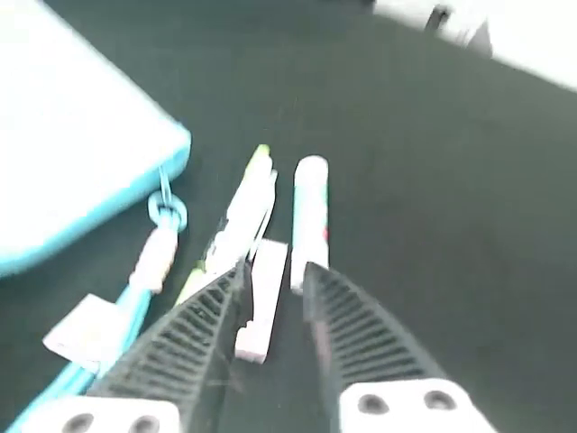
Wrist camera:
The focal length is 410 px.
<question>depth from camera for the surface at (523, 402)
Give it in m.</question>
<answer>0.237 meters</answer>
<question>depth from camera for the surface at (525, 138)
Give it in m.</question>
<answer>0.364 meters</answer>
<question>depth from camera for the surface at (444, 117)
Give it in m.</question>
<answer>0.354 meters</answer>
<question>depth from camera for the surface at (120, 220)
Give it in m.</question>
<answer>0.237 meters</answer>
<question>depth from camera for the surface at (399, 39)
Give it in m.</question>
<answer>0.400 meters</answer>
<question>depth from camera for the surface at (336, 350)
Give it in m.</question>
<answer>0.095 meters</answer>
